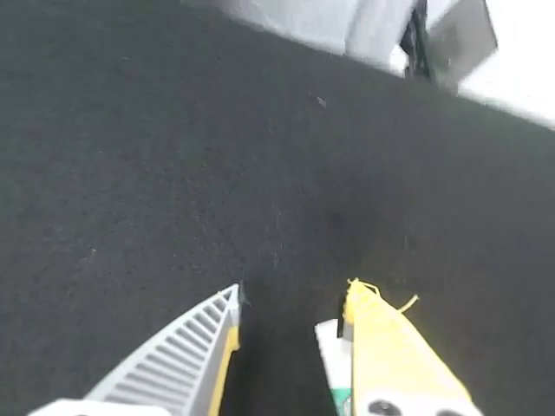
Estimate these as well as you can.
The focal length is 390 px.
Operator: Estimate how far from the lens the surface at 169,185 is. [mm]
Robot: 164 millimeters
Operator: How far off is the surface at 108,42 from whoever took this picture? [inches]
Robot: 7.1 inches
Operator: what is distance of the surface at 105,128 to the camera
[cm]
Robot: 16.6 centimeters
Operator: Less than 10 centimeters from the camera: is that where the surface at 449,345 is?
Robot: no
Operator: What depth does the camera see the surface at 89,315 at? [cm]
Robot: 13.9 centimeters
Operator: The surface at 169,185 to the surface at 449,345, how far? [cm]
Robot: 13.7 centimeters
